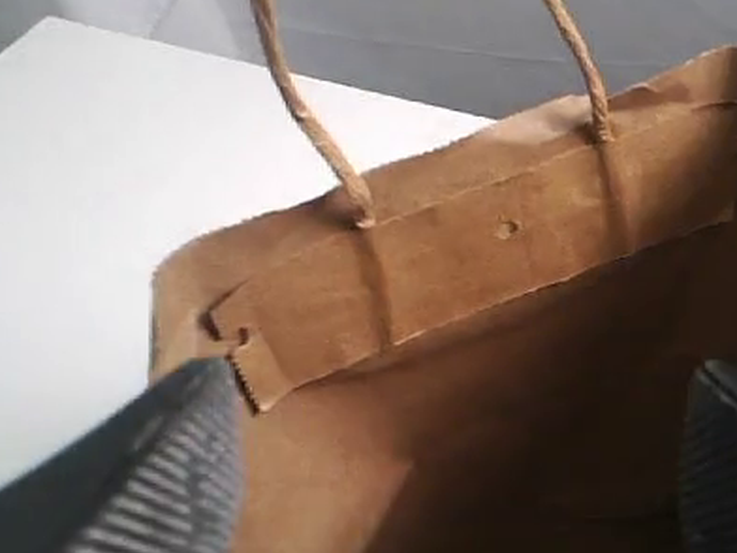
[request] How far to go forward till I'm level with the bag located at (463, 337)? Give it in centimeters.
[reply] roughly 14.7 centimeters
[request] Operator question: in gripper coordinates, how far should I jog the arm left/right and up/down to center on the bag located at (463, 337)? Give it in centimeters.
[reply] 0.5 centimeters to the right, 5.9 centimeters down
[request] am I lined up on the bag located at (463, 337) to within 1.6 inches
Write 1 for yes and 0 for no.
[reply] 0
